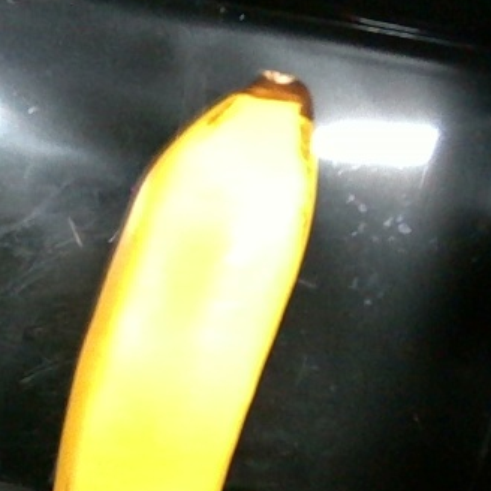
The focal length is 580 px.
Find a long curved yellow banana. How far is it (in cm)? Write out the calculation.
Location: (201, 277)
Opposite edges: (81, 351), (250, 398)
Apparent size = sqrt((250 - 81)**2 + (398 - 351)**2) = 175 px
True size ~ 3.5 cm
Distance from the camera = focal length * true size / apparent size = 580 * 3.5 / 175 = 11.6 cm
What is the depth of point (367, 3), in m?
0.123
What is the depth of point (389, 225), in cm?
13.9
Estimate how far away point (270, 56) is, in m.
0.131
